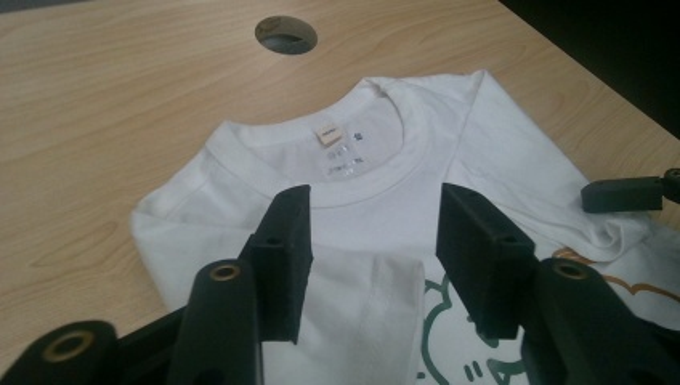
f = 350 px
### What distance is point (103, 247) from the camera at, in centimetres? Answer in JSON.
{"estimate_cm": 16.6}

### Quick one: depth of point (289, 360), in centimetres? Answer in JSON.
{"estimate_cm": 15.6}

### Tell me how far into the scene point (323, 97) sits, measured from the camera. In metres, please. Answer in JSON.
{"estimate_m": 0.248}

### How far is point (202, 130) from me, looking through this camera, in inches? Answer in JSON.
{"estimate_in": 8.4}

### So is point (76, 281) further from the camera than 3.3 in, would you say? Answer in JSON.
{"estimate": true}

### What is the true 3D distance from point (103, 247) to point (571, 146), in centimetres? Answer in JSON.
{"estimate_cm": 32.1}

